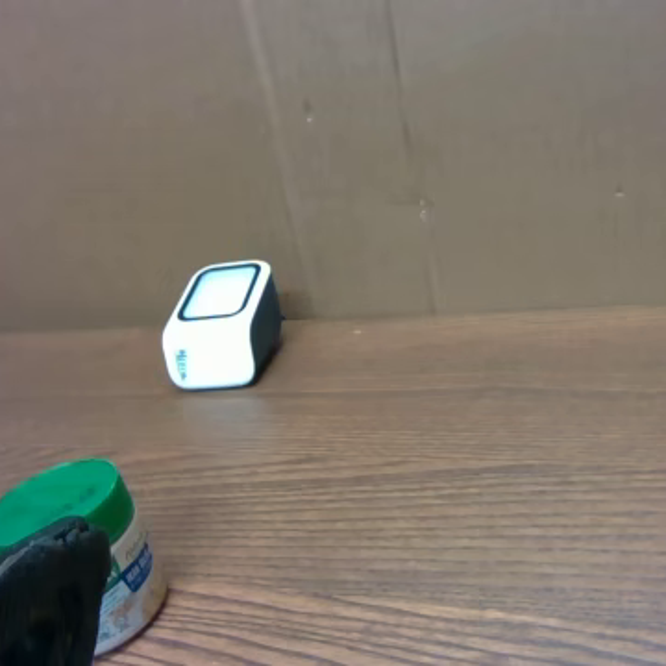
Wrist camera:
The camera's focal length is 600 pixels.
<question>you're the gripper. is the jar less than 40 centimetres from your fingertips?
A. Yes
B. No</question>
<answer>A</answer>
